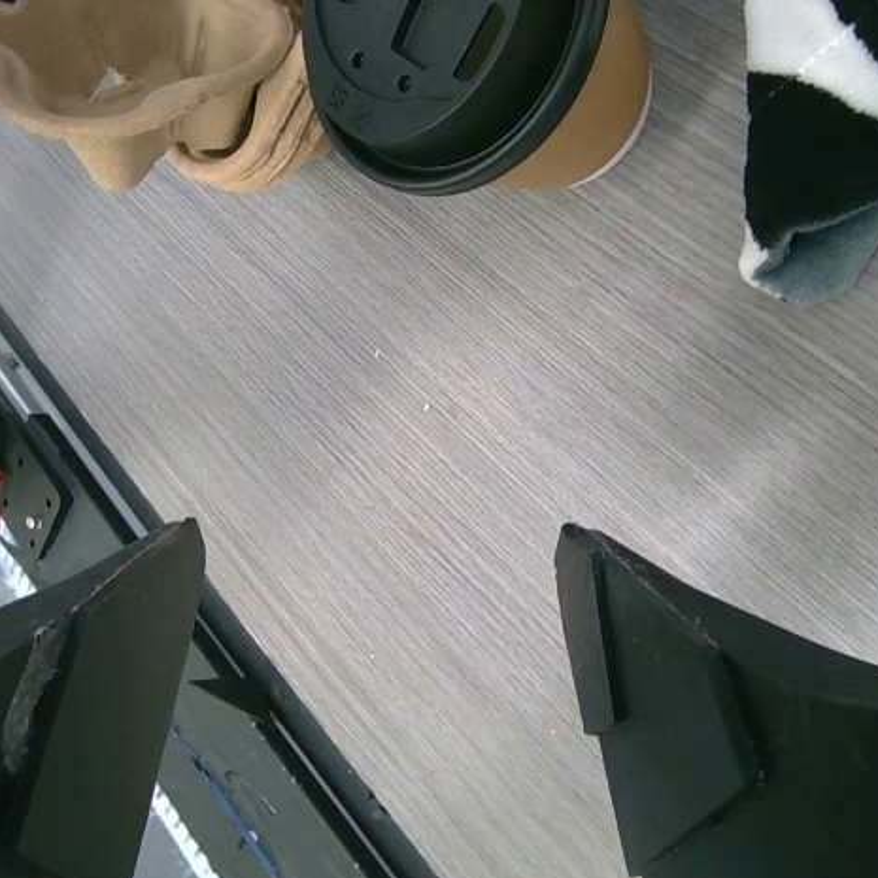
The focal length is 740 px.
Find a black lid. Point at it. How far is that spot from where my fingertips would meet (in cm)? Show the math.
Where the fingertips would meet: at (379, 542), depth: about 14.9 cm
Black lid: at (439, 93), depth: about 18.0 cm
Forward = object depth - fingertip depth = 18.0 - 14.9 = 3.1 cm
Right of the fingertips: about 1.4 cm
Down from the fingertips: about -10.6 cm
Distance = sqrt(forward^2 + right^2 + down^2) = sqrt(3.1^2 + 1.4^2 + (-10.6)^2) = 11.1 cm
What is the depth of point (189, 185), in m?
0.38
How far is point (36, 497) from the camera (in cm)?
49.6
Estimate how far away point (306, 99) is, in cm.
26.5
